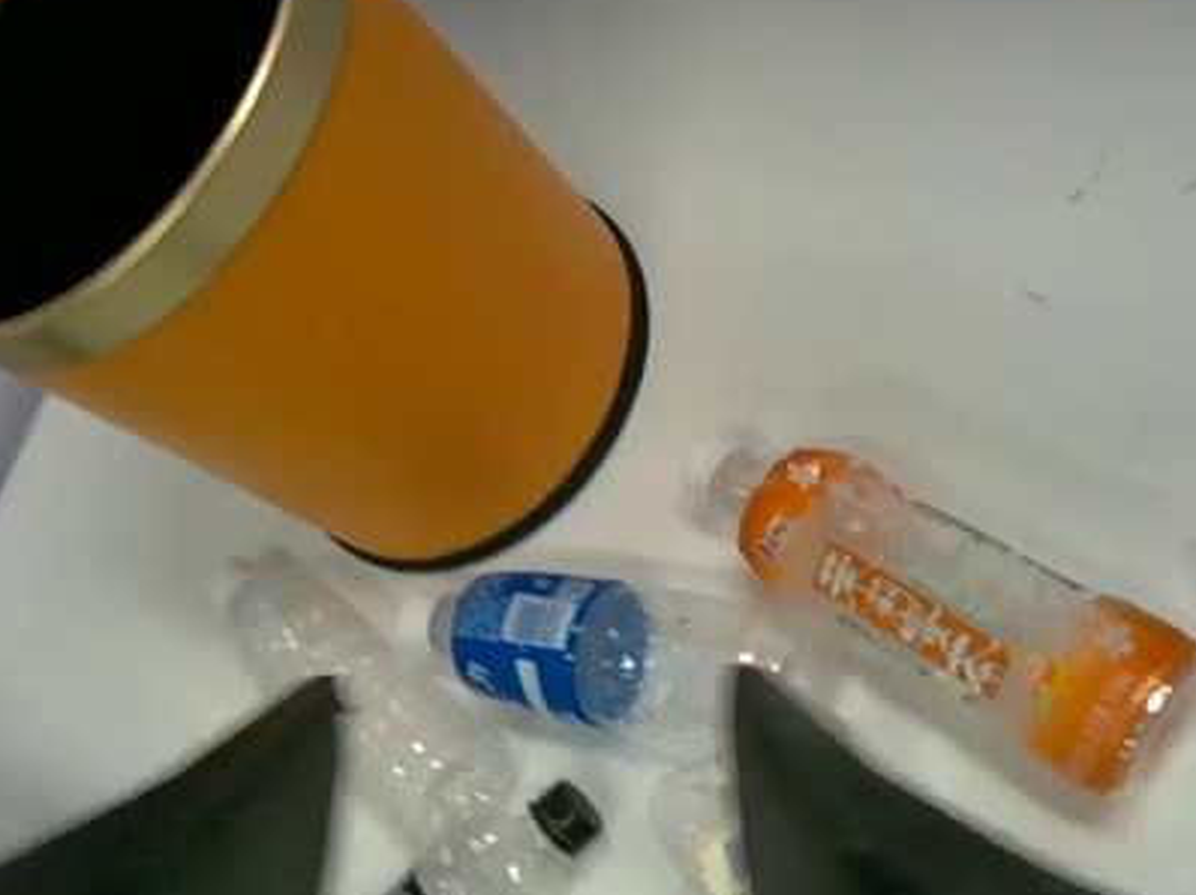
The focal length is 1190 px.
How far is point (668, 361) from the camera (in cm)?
59.2
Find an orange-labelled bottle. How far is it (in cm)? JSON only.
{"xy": [1068, 665], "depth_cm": 40.0}
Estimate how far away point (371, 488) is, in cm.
53.6
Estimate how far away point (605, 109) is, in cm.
66.6
